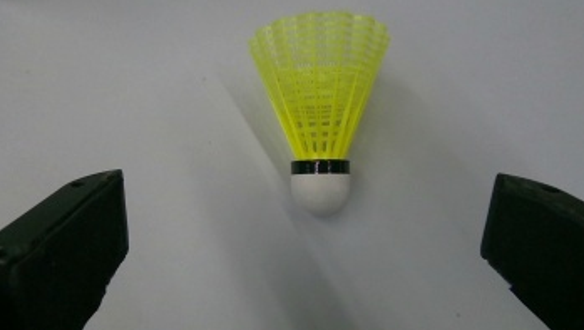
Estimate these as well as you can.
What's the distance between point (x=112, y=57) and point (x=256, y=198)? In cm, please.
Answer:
Around 12.1 centimeters.
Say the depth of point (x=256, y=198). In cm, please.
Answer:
The depth is 17.6 centimeters.
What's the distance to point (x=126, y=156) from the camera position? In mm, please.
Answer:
Close to 183 millimeters.
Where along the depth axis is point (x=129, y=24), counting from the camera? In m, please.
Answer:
About 0.213 meters.
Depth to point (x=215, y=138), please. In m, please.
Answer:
Roughly 0.187 meters from the viewpoint.
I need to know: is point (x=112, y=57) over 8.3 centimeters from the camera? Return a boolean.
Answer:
True
